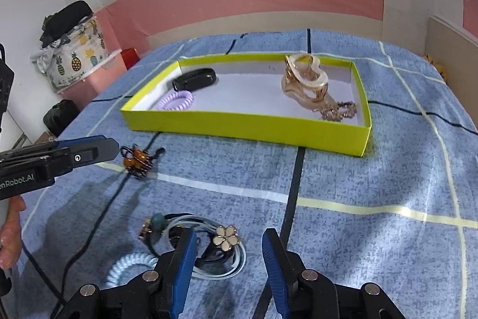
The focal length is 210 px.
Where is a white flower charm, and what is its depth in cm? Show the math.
Position in the image: (226, 239)
Opposite edges: (215, 245), (236, 229)
Size in the image = √((236 - 215)² + (245 - 229)²) = 26 px
Physical size ≈ 1.7 cm
Distance = focal length × physical size / size in the image = 210 × 1.7 / 26 = 13.7 cm
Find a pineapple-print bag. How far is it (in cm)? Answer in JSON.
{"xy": [71, 56], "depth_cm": 90.1}
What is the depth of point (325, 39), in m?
0.347
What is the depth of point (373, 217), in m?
0.128
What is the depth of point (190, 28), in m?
1.253
